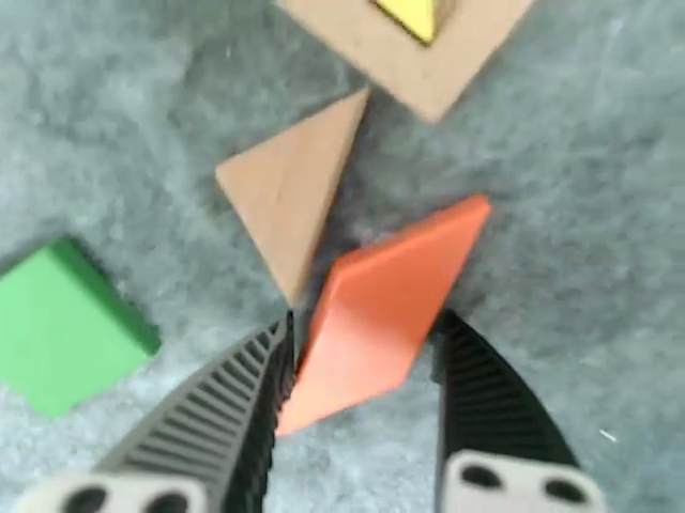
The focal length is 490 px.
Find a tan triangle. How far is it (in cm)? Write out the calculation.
Pixel: (291, 187)
Edges: (225, 161), (333, 198)
Size in pixels = √((333 - 225)² + (198 - 161)²) = 114 px
True size ≈ 2.2 cm
Depth = focal length × true size / size in pixels = 490 × 2.2 / 114 = 9.5 cm
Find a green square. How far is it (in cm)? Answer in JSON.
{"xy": [64, 326], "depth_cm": 10.8}
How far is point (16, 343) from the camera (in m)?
0.110
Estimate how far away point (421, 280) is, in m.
0.103
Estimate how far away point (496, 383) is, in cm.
9.3
